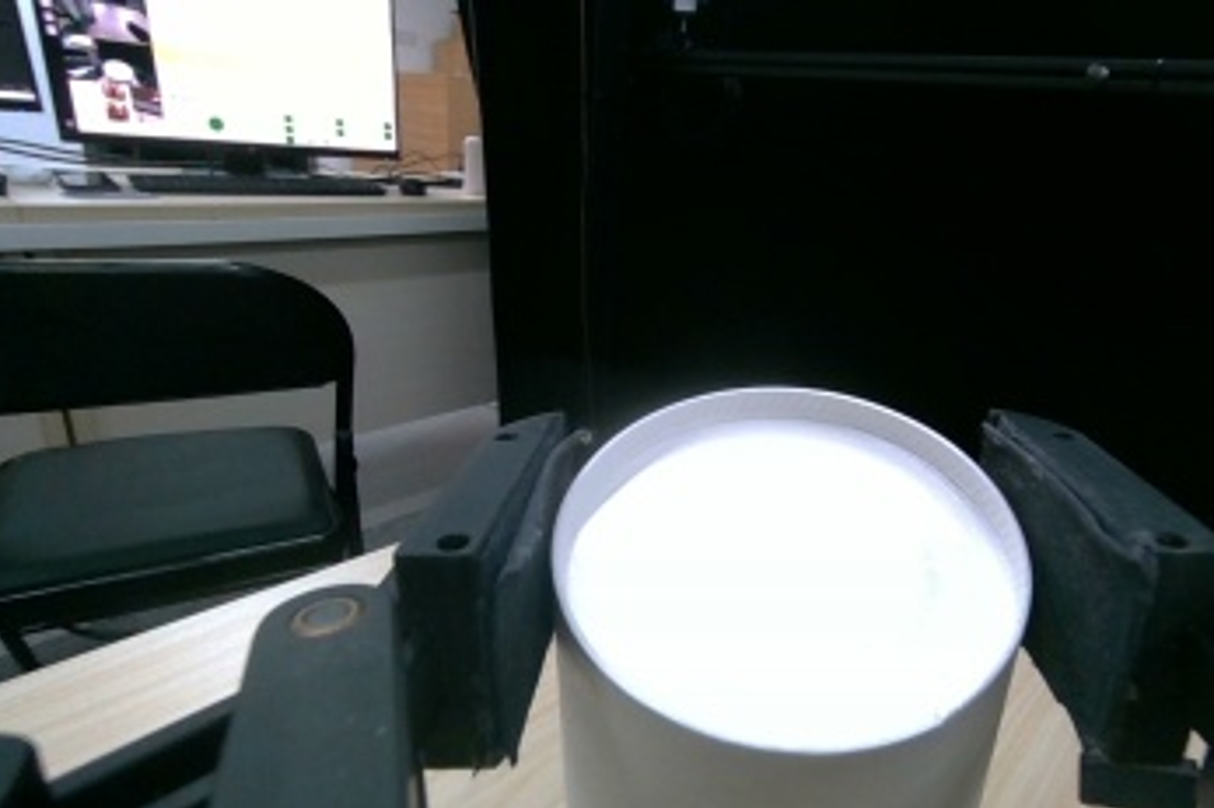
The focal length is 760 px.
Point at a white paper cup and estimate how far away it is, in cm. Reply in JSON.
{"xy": [792, 585], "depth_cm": 8.4}
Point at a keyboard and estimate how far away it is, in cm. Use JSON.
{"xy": [159, 183], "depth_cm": 138.9}
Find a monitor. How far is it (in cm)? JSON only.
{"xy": [232, 82], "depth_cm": 151.0}
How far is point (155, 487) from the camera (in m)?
1.010
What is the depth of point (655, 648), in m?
0.079
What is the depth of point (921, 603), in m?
0.083
